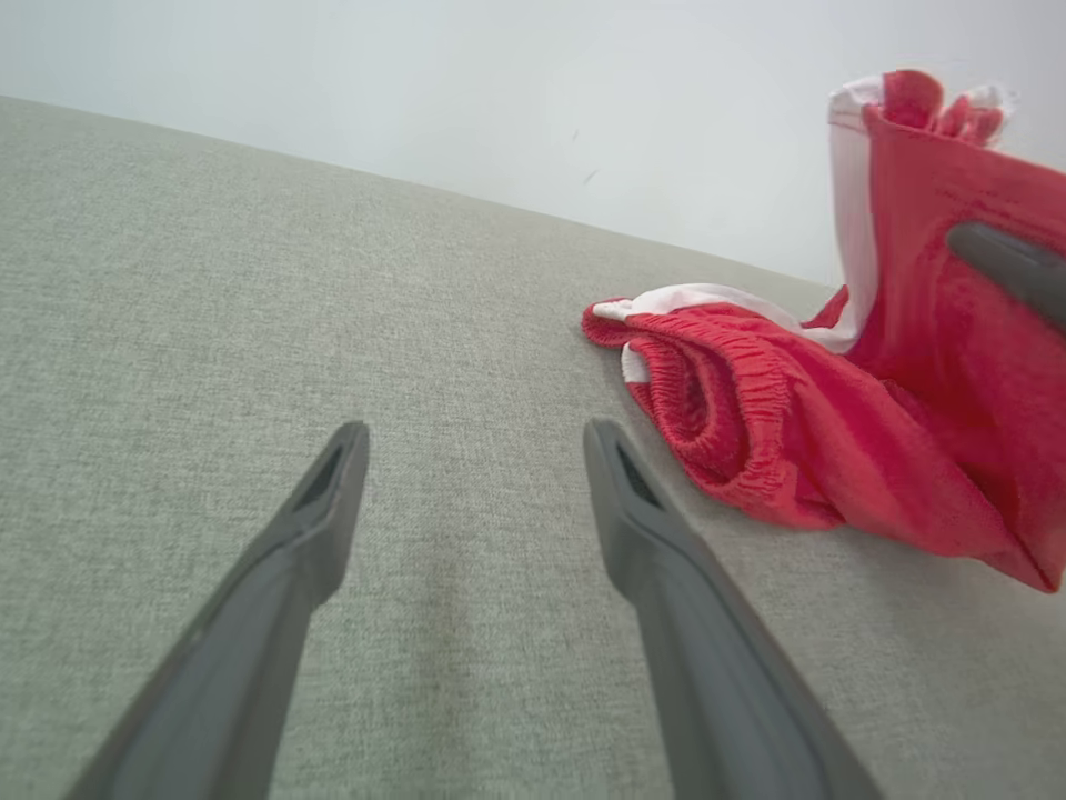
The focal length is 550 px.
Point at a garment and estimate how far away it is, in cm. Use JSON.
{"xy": [906, 418], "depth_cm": 18.6}
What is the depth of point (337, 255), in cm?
25.1
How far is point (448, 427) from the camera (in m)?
0.189
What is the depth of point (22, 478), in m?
0.135
